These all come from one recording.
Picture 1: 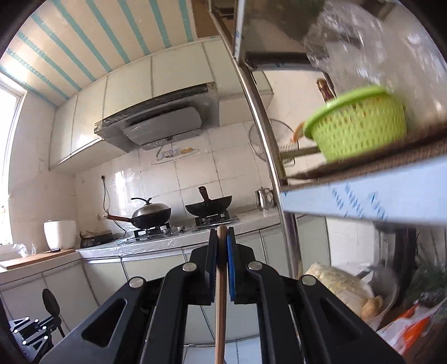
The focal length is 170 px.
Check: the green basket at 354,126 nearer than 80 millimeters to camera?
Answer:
no
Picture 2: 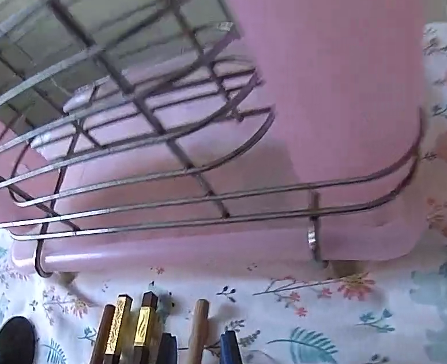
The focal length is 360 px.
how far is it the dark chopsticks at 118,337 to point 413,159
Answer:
171 millimeters
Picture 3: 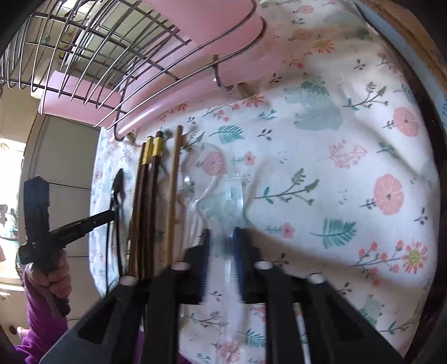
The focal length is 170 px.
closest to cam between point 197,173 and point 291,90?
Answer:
point 291,90
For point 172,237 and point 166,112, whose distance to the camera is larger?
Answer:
point 166,112
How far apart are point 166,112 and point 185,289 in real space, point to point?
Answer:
192 millimeters
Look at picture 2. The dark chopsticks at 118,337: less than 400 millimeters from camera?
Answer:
yes
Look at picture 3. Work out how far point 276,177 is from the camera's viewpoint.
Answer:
112 millimeters
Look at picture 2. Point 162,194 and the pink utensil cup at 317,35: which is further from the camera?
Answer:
point 162,194
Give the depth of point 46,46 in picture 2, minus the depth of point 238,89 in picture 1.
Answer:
-149 millimeters
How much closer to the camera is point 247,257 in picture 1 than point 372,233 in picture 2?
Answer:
45 millimeters
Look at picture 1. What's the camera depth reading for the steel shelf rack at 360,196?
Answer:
122 millimeters
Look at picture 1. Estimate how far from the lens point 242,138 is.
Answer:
1432 millimeters
